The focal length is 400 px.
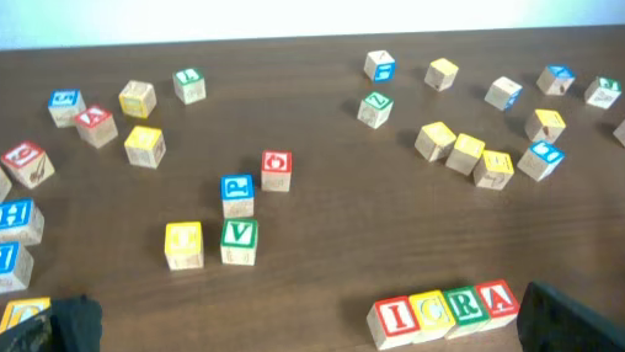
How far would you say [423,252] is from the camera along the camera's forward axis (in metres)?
0.400

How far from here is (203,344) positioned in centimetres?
31.7

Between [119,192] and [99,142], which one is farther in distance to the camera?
[99,142]

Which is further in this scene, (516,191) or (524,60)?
(524,60)

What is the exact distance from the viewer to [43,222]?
0.372 metres

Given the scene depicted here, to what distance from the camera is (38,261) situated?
345 mm

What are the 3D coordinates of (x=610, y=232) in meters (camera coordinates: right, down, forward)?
(0.324, 0.061, 0.444)

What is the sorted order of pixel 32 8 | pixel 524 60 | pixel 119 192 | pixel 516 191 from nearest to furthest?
pixel 119 192 < pixel 516 191 < pixel 32 8 < pixel 524 60

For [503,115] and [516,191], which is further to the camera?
[503,115]

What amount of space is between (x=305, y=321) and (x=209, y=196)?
16.3cm

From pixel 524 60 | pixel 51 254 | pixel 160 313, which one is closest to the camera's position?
pixel 160 313

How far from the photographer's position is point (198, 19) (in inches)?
23.07

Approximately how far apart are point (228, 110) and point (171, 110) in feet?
0.233

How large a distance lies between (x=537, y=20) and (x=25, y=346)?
0.885 metres

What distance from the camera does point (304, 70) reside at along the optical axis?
23.09 inches

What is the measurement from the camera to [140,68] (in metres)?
0.550

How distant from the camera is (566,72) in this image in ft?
1.966

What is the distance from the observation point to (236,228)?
1.172ft

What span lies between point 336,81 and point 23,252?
424 millimetres

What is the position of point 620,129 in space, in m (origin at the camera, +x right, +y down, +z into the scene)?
(0.415, -0.062, 0.550)

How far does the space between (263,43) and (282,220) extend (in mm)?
338

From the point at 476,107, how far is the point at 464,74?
81 mm

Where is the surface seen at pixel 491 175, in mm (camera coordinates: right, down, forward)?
(198, -1, 451)
